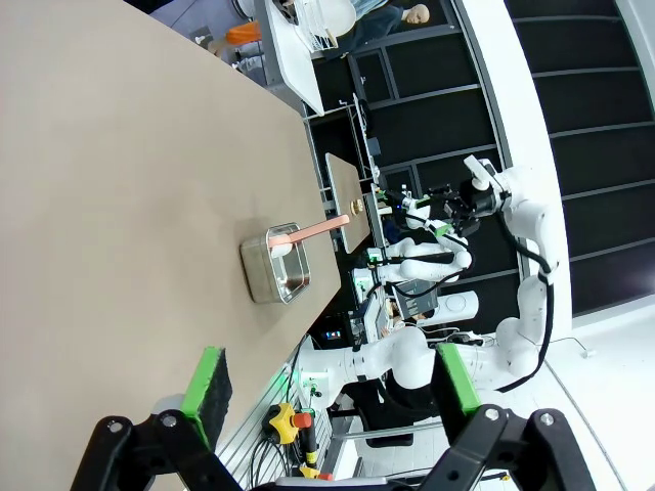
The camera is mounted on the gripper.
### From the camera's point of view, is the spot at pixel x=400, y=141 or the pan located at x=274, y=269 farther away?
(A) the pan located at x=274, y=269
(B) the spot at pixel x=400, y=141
(B)

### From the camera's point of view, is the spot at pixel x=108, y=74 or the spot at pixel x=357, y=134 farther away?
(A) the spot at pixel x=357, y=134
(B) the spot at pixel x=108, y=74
(A)

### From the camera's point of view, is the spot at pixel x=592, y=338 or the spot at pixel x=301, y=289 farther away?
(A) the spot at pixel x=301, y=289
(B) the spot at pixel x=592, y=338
(B)

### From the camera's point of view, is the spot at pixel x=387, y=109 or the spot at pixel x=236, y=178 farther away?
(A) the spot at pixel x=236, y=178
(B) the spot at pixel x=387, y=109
(B)

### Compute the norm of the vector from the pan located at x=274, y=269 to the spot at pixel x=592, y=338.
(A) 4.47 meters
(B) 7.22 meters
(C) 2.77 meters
(A)

